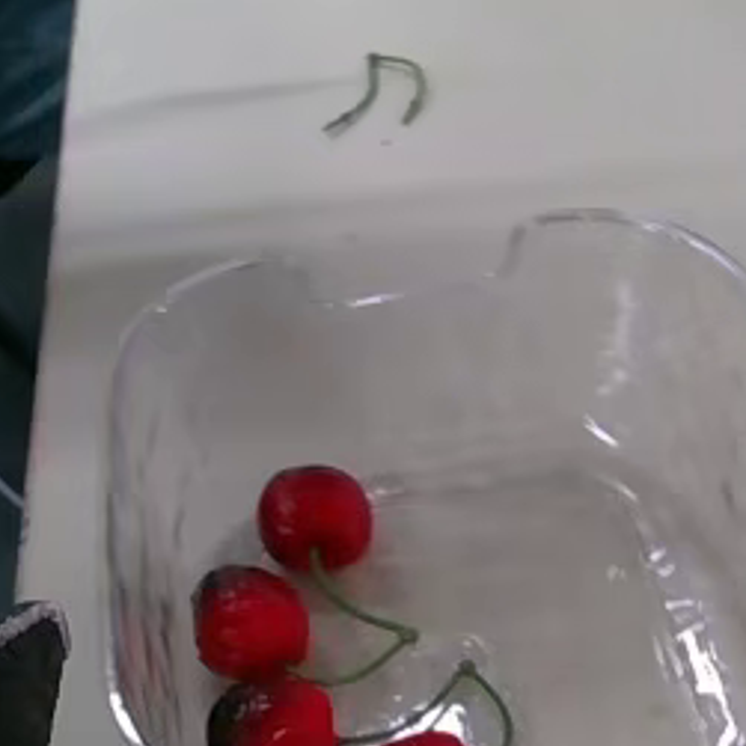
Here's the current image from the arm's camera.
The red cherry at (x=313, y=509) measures 0.03 metres across.
